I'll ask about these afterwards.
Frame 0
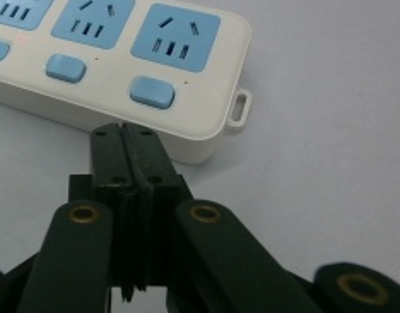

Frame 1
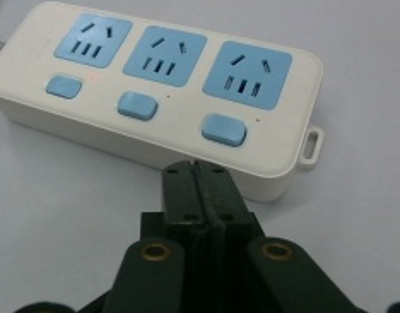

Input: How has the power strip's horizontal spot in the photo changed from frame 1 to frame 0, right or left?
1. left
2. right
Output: 1. left
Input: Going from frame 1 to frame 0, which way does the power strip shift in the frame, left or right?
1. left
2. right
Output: 1. left
